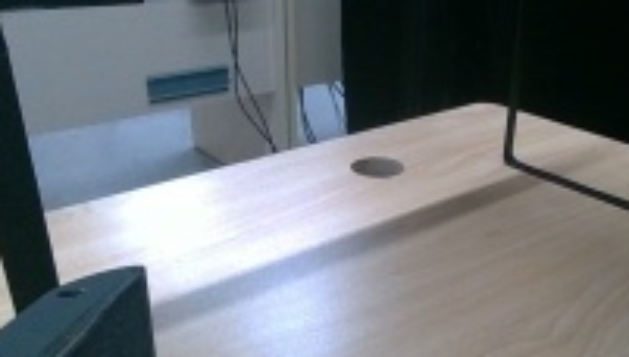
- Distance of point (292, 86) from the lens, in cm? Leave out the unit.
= 193.7
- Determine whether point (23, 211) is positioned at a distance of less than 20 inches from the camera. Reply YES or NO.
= YES
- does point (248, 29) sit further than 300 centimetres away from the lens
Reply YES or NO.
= NO
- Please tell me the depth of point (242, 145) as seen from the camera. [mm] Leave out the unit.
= 2119
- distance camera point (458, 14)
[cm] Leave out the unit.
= 169.5
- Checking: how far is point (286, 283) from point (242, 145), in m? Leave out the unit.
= 1.593
